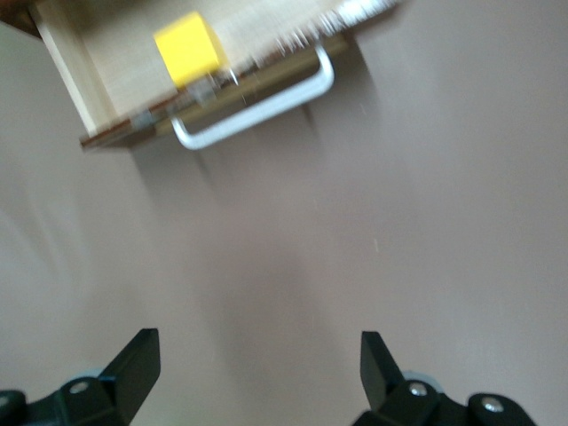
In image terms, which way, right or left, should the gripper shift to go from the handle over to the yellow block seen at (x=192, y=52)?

left

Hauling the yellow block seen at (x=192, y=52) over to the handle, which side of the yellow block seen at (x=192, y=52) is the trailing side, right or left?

left

